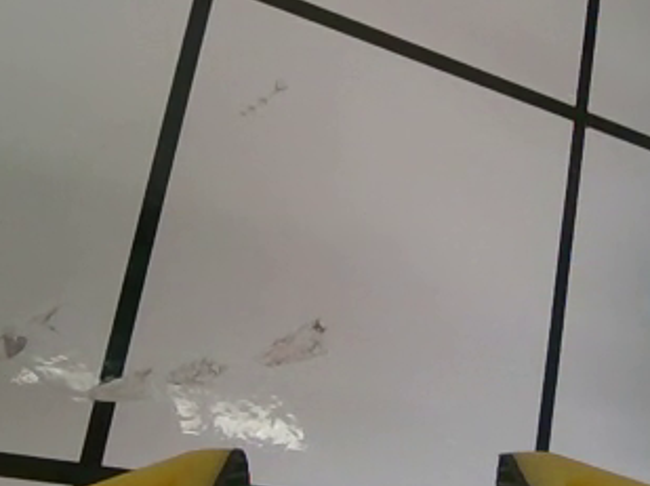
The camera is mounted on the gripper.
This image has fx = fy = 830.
depth of the spot at (644,247)
Tell me briefly.
The spot at (644,247) sits about 21.2 centimetres away.
depth of the spot at (579,259)
Tell me briefly.
The spot at (579,259) sits about 20.3 centimetres away.
depth of the spot at (642,154)
Tell me briefly.
The spot at (642,154) sits about 21.5 centimetres away.
depth of the spot at (499,167)
Tell me briefly.
The spot at (499,167) sits about 19.5 centimetres away.
